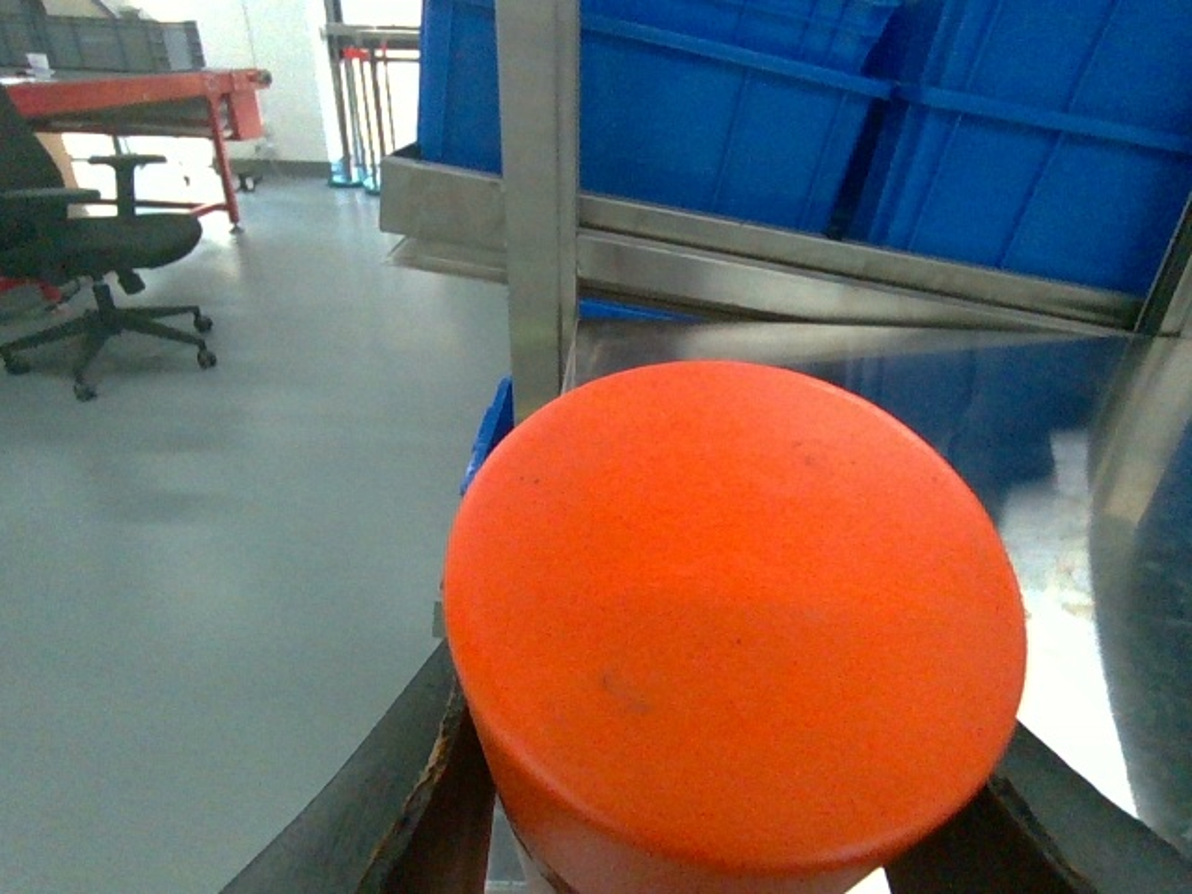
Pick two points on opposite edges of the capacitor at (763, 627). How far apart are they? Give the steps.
Physical size ≈ 4.8 cm
Endpoints: (447, 627), (1025, 627)
Size in the image = 1025 - 447 = 578 px
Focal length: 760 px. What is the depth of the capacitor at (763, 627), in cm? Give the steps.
Distance from the camera = focal length · physical size / size in the image = 760 · 4.8 / 578 = 6.3 cm
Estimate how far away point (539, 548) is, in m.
0.06
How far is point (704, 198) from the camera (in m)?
0.80
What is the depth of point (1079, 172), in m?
0.72
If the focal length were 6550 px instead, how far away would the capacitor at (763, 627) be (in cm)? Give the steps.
Distance from the camera = focal length · physical size / size in the image = 6550 · 4.8 / 578 = 54.4 cm
